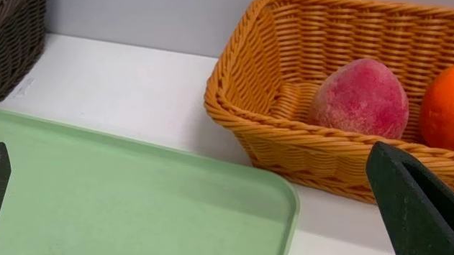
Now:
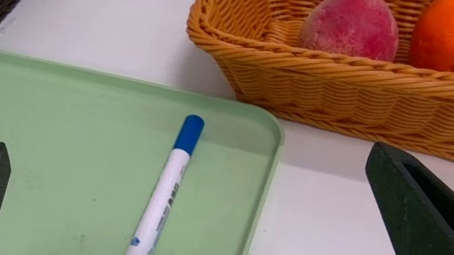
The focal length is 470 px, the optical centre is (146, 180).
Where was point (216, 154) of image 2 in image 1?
[233, 219]
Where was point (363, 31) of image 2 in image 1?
[375, 105]
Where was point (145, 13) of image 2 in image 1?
[159, 73]
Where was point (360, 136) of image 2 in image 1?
[374, 202]
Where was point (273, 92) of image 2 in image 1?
[288, 161]
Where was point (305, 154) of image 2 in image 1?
[322, 221]
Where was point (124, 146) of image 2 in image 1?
[143, 211]
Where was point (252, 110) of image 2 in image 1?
[267, 176]
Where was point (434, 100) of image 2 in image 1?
[447, 176]
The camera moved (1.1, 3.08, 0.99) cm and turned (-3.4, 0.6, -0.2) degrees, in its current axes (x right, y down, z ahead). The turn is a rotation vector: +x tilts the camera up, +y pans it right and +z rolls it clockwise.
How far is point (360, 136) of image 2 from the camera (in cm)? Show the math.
Same point in image 1: (374, 202)
Lens distortion: small
Without the rotation = (374, 202) rotated by (3.4, -0.6, 0.2) degrees = (368, 175)
Parallax in y = 175 - 136 = 39 px
Pixels from centre = 175 - 180 = -5 px
Depth = (focal length * move down - pixels from centre * move ahead) / parallax = (470 * 3.08 - (-5) * 0.99) / 39 = (1447.6 - (-4.95)) / 39 = 1452.55 / 39 = 37.2 cm
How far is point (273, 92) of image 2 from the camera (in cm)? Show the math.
Same point in image 1: (288, 161)
Lens distortion: small
Without the rotation = (288, 161) rotated by (3.4, -0.6, 0.2) degrees = (283, 134)
Parallax in y = 134 - 92 = 42 px
Pixels from centre = 134 - 180 = -46 px
Depth = (focal length * move down - pixels from centre * move ahead) / parallax = (470 * 3.08 - (-46) * 0.99) / 42 = (1447.6 - (-45.54)) / 42 = 1493.14 / 42 = 35.6 cm
